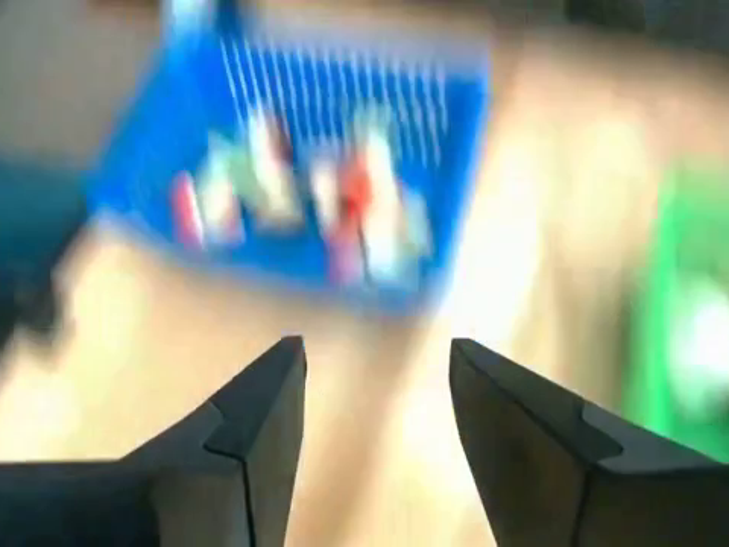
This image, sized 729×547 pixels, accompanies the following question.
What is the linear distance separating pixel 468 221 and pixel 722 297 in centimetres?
11.2

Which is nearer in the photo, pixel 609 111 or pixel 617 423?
pixel 617 423

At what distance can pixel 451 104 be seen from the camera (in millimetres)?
230

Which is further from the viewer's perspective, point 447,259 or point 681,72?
point 681,72

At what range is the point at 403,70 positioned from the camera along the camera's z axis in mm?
229

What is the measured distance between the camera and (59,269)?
254mm

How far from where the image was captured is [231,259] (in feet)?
0.663

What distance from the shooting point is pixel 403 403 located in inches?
8.68

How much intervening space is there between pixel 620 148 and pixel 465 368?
235mm

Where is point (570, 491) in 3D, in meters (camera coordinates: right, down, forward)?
(0.026, 0.028, 0.065)

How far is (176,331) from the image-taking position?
23.7 centimetres

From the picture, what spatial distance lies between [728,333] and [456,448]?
114 mm

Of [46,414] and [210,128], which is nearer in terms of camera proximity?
[46,414]

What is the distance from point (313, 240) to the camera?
0.252 m

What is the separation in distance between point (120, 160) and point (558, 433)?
0.676ft

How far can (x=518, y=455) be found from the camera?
0.253 feet

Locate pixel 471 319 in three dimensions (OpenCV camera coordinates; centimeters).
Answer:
(5.0, 2.2, 23.7)

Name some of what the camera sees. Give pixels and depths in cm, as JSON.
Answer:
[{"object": "blue basket", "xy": [301, 158], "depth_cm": 26.2}]
